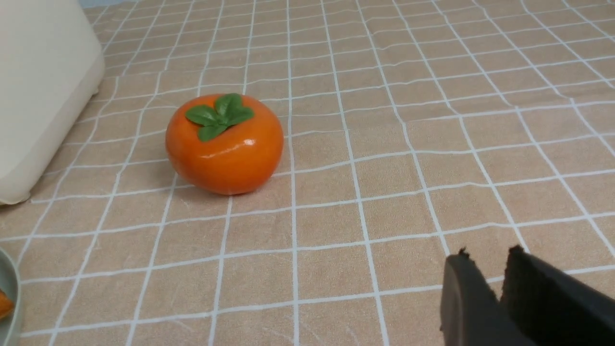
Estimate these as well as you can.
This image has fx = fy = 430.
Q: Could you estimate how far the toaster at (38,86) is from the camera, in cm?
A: 35.1 centimetres
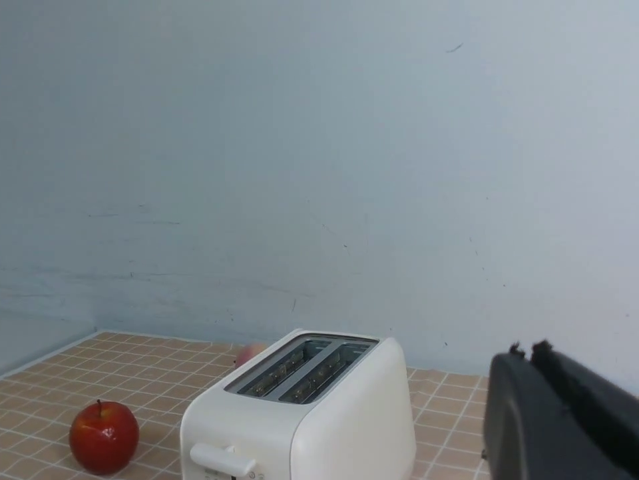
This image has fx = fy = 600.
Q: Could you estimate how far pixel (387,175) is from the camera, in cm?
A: 89.2 centimetres
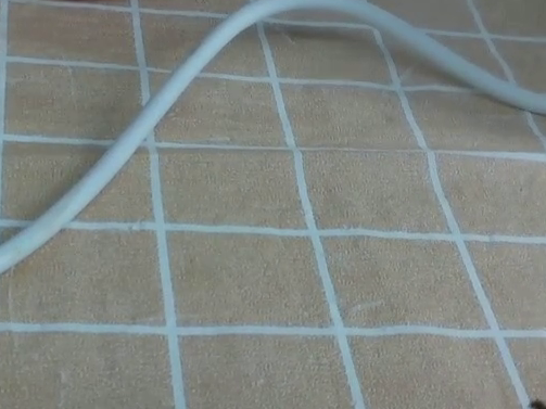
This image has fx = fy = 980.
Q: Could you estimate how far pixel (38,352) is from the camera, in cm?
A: 24.2 centimetres
